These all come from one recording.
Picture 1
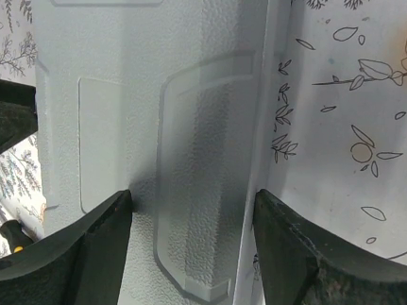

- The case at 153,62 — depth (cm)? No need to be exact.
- approx. 13 cm
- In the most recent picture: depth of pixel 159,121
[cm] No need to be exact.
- approx. 13 cm
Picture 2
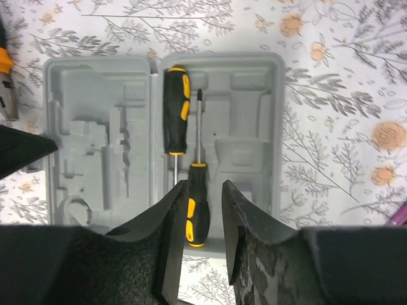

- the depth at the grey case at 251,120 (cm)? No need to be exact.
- approx. 25 cm
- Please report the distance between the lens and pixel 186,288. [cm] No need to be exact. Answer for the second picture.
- approx. 28 cm
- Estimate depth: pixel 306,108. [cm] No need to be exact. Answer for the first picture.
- approx. 15 cm
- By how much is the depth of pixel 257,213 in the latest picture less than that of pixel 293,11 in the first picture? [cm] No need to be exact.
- 5 cm
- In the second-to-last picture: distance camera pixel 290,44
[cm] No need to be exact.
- approx. 15 cm
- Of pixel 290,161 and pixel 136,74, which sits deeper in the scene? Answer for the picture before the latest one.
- pixel 290,161
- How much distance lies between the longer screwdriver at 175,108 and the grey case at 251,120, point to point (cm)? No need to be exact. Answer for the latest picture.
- approx. 8 cm
